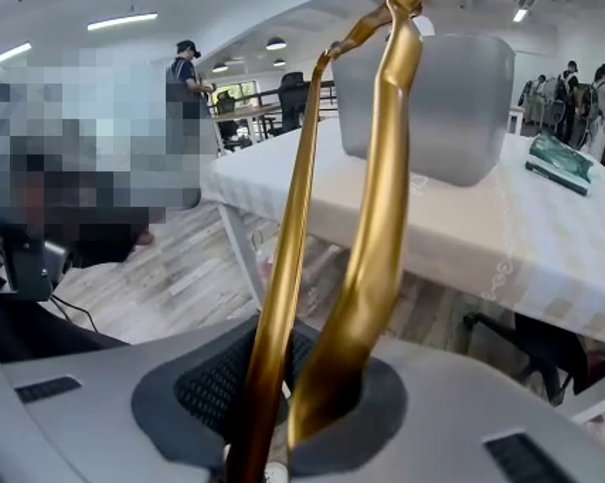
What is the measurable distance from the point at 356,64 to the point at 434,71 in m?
0.173

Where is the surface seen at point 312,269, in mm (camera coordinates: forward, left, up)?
(1369, -64, -179)

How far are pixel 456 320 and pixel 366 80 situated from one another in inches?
45.54

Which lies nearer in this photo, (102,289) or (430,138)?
(430,138)

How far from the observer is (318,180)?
0.443 m

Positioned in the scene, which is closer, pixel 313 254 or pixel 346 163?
pixel 346 163

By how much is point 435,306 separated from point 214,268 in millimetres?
1405

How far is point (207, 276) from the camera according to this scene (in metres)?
1.413

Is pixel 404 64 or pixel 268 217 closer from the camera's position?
pixel 404 64

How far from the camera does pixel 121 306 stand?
1.194 meters

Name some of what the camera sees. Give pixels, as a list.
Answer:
- gold metal clothes hanger (381, 177)

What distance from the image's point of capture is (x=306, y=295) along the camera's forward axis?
1224 mm

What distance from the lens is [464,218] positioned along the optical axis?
0.958 ft

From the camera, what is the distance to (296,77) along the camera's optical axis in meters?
2.198

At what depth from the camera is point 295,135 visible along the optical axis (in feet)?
2.712

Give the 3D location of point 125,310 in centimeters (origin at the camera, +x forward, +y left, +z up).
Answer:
(116.9, 118.4, -52.1)

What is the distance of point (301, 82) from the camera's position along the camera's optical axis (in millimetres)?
2230

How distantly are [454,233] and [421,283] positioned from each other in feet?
3.495
